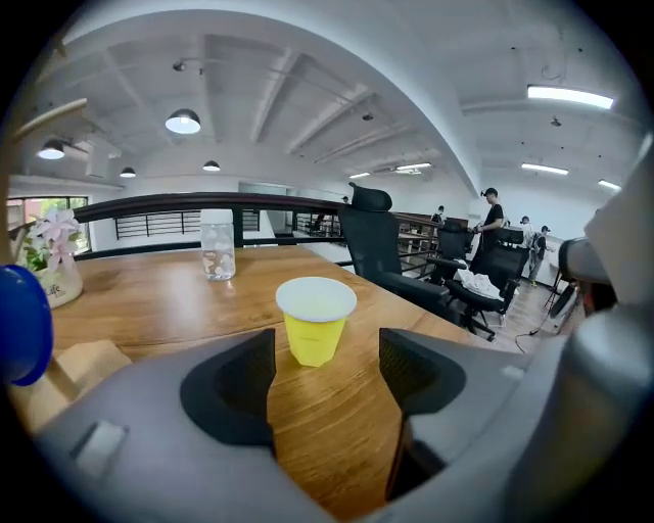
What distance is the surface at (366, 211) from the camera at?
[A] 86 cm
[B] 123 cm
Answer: A
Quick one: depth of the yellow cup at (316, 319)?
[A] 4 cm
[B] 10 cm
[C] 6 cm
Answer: B
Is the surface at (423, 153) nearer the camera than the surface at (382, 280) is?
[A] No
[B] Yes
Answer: A
